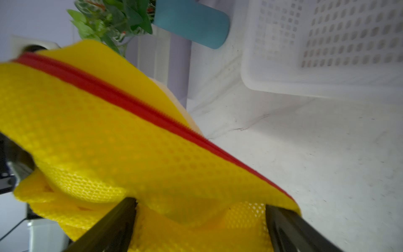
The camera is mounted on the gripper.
The arm's lateral step to align the jaws with the white perforated basket at (326, 44) is 20.5 centimetres to the right.
In the end effector frame, the vertical misalignment between the approach axis and the white perforated basket at (326, 44) is 9.3 centimetres up.
Along where the gripper points, the separation between its tips and the white perforated basket at (326, 44) is 19.6 centimetres.
